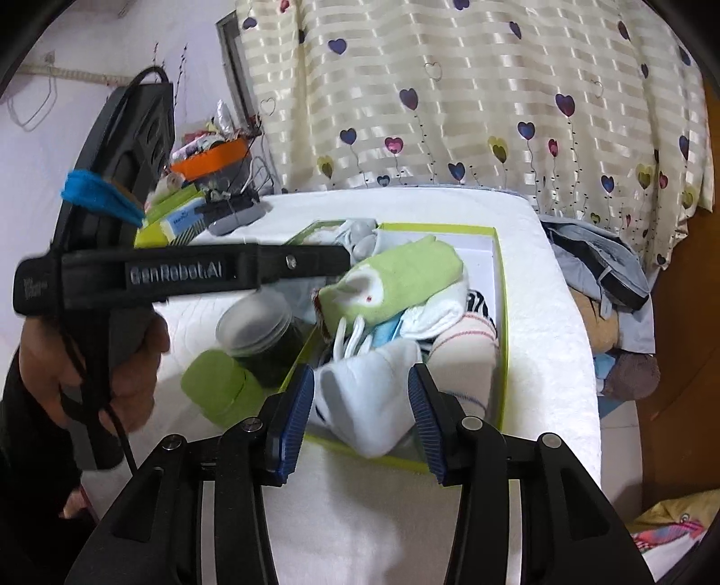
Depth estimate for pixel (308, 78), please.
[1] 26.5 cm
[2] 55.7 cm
2
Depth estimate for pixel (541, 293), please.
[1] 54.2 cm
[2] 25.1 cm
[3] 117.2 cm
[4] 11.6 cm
2
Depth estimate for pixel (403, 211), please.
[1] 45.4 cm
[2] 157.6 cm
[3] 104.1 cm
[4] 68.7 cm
1
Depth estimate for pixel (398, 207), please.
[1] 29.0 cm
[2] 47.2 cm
2
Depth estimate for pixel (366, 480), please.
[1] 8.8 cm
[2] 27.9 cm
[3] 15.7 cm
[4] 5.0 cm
3
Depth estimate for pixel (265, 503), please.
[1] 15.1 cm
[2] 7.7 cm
1
